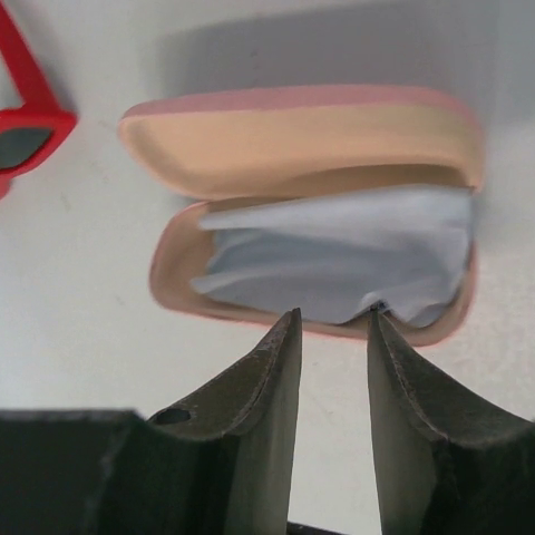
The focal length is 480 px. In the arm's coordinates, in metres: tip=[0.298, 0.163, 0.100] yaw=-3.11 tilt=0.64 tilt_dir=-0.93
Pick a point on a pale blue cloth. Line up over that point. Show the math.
Pale blue cloth: pixel (341, 251)
Going straight down, the gripper lands at: (398, 250)
Offset right in the image ≈ -0.027 m
Offset up in the image ≈ -0.004 m
Image right, in the arm's axes = (cos(yaw), sin(yaw)) = (cos(-3.11), sin(-3.11)) = (-1.000, -0.032)
Image up, in the arm's axes = (-sin(yaw), cos(yaw)) = (0.032, -1.000)
Move = offset right × image right + offset up × image up = -0.027 × (-1.000, -0.032) + (-0.004) × (0.032, -1.000) = (0.027, 0.005) m
New position = tip + move = (0.298, 0.163) + (0.027, 0.005) = (0.325, 0.168) m
Distance to move = √(0.027² + 0.005²) = 0.027 m
Lined up before the move (within 0.02 m)? 0.027 ≥ 0.02, so no
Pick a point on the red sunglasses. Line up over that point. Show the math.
Red sunglasses: pixel (7, 138)
Going straight down, the gripper lands at: (398, 250)
Offset right in the image ≈ -0.220 m
Offset up in the image ≈ 0.039 m
Image right, in the arm's axes = (cos(yaw), sin(yaw)) = (cos(-3.11), sin(-3.11)) = (-1.000, -0.032)
Image up, in the arm's axes = (-sin(yaw), cos(yaw)) = (0.032, -1.000)
Move = offset right × image right + offset up × image up = -0.220 × (-1.000, -0.032) + 0.039 × (0.032, -1.000) = (0.221, -0.032) m
New position = tip + move = (0.298, 0.163) + (0.221, -0.032) = (0.519, 0.131) m
Distance to move = √(0.221² + (-0.032)²) = 0.223 m
Lined up before the move (within 0.02 m)? 0.223 ≥ 0.02, so no
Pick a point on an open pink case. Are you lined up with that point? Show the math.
Open pink case: pixel (308, 138)
Going straight down, the gripper lands at: (398, 250)
Offset right in the image ≈ -0.041 m
Offset up in the image ≈ 0.046 m
Image right, in the arm's axes = (cos(yaw), sin(yaw)) = (cos(-3.11), sin(-3.11)) = (-1.000, -0.032)
Image up, in the arm's axes = (-sin(yaw), cos(yaw)) = (0.032, -1.000)
Move = offset right × image right + offset up × image up = -0.041 × (-1.000, -0.032) + 0.046 × (0.032, -1.000) = (0.042, -0.045) m
New position = tip + move = (0.298, 0.163) + (0.042, -0.045) = (0.340, 0.118) m
Distance to move = √(0.042² + (-0.045)²) = 0.062 m
Lined up (within 0.02 m)? 0.062 ≥ 0.02, so no
